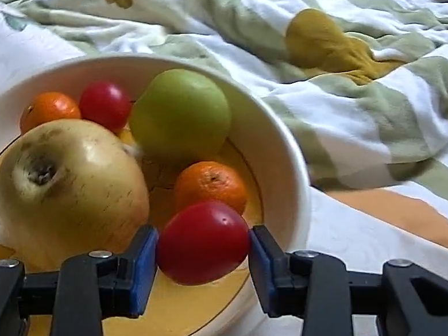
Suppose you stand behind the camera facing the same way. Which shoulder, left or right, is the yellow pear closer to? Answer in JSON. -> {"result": "left"}
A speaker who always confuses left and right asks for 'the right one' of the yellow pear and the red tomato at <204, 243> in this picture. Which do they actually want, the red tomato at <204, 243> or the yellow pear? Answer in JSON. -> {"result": "the yellow pear"}
